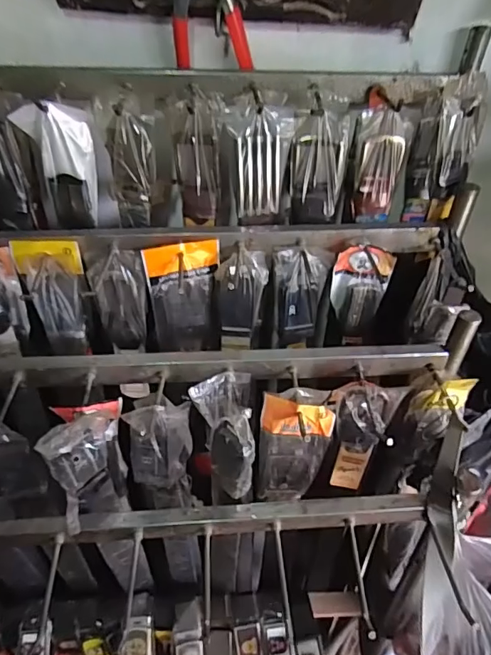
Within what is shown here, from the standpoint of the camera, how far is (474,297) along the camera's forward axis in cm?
58.0

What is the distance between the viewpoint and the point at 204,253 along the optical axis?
1.691ft

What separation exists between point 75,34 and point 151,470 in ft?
1.588

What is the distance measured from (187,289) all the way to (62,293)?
0.450 feet

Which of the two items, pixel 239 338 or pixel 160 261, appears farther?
pixel 239 338

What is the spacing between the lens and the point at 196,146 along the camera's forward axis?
504 mm

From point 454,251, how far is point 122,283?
0.377 meters

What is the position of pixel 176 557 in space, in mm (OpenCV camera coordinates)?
(-98, 325, 655)

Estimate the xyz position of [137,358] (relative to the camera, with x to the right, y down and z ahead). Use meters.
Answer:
(-0.111, 0.032, 0.479)

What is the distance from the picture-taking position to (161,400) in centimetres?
44.7

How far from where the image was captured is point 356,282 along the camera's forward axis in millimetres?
533

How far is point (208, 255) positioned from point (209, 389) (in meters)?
0.151

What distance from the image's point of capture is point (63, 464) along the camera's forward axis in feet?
1.259

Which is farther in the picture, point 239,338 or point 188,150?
point 239,338

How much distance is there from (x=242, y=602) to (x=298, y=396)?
0.382m

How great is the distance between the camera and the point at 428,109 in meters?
0.531

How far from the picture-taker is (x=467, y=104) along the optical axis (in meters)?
0.462

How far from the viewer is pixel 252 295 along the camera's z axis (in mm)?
525

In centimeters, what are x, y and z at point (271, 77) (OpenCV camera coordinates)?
(2.9, -27.9, 51.7)

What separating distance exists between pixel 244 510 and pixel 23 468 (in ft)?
0.720

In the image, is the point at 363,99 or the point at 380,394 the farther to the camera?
the point at 363,99
